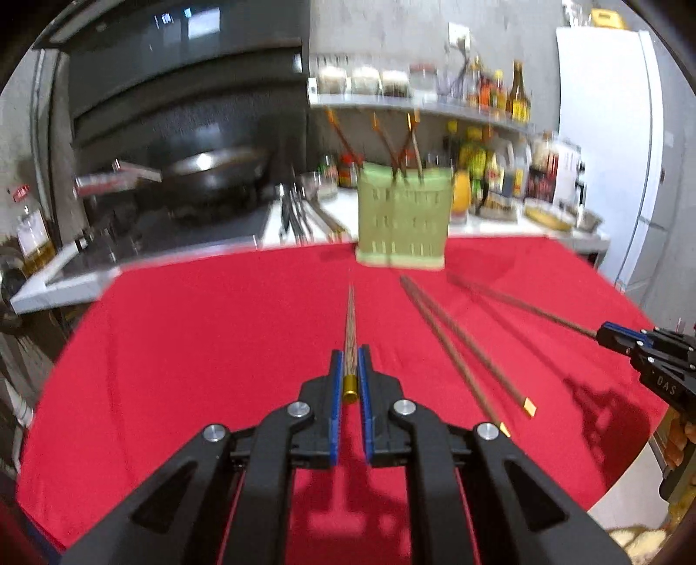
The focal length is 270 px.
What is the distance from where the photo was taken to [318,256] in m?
0.422

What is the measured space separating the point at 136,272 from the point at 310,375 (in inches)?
16.37

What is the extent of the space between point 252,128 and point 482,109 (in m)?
0.732

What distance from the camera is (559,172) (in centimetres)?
65.4

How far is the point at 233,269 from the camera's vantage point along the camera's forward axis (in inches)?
15.31

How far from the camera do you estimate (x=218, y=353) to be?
252mm

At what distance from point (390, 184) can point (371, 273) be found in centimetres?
12.7

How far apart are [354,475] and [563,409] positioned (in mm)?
208

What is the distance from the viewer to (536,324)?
281 millimetres

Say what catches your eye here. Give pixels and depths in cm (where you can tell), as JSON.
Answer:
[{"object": "brown chopstick", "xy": [351, 321]}, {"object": "green holder", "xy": [402, 220], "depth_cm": 36.5}]

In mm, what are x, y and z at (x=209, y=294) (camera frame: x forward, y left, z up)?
(336, 190, -2)

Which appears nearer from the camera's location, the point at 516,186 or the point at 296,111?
the point at 296,111

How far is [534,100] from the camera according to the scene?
68.9 cm

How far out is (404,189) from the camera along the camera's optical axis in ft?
1.108

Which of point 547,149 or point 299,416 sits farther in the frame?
point 547,149

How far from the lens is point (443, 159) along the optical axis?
2.536 ft

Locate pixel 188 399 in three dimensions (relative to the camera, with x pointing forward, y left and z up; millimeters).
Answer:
(203, 147, -99)

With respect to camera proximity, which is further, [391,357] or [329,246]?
[329,246]
